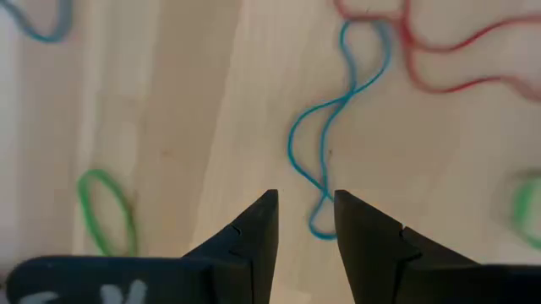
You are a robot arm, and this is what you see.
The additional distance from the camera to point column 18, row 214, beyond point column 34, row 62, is 3 centimeters.
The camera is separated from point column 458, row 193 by 16 centimeters.
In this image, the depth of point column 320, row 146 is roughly 17 centimeters.
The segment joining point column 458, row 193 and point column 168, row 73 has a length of 19 centimeters.
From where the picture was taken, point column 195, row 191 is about 19 centimeters away.
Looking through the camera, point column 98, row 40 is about 17 centimeters away.
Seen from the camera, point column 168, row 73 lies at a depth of 17 centimeters.
